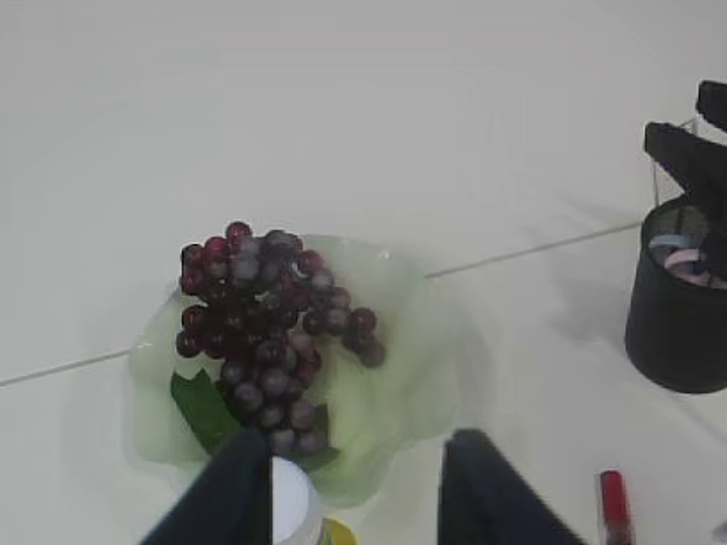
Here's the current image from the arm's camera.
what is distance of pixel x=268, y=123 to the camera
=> roughly 32.1 inches
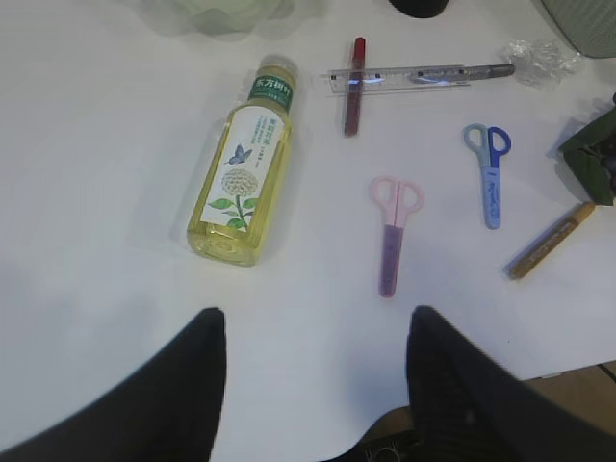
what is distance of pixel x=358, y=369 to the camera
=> roughly 15.7 inches
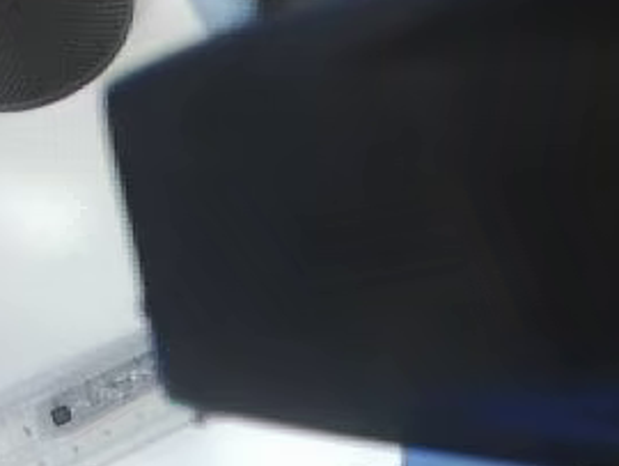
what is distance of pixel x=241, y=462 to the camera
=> roughly 13.7 inches
